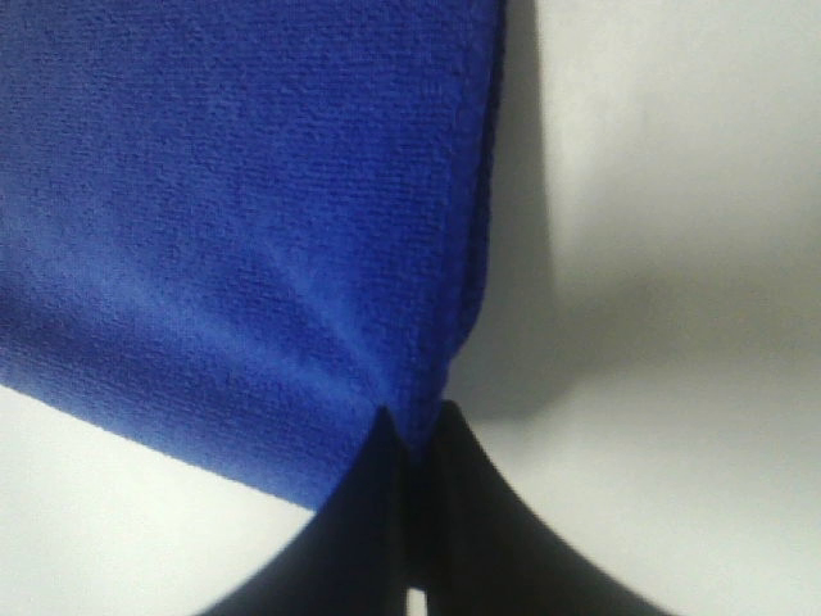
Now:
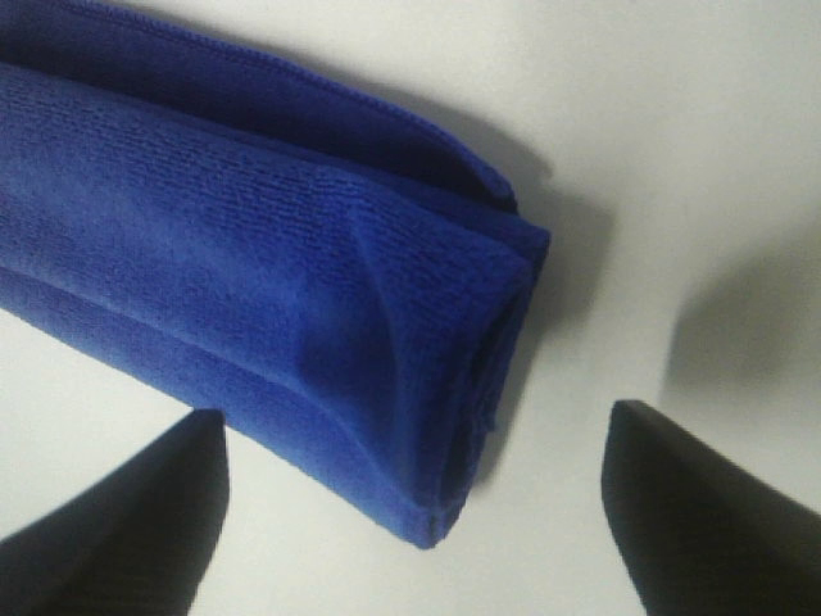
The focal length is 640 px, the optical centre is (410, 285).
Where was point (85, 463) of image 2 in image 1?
[38, 432]
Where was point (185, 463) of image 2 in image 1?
on the gripper
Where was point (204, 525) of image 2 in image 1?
on the gripper
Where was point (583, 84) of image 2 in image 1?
out of view
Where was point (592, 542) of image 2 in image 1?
[545, 504]
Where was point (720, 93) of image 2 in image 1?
out of view
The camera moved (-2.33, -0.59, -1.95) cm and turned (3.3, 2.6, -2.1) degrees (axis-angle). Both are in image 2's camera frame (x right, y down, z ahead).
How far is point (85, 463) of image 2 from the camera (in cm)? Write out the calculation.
In image 1: (38, 432)
Lens distortion: small
With the camera's turn undone = (38, 432) rotated by (-3.3, -2.6, 2.1) degrees = (-14, 461)
Shift in x = -14 - 85 = -99 px
Pixels from centre = -14 - 410 = -424 px
Depth = (focal length × move right - pixels from centre × move ahead) / shift = (640 × (-2.33) - (-424) × (-1.95)) / (-99) = (-1491.2 - 826.8) / (-99) = -2318 / (-99) = 23.4 cm
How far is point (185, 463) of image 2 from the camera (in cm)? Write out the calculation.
In image 1: it moves with the camera, so can't triangulate
Depth ≈ 9.9 cm
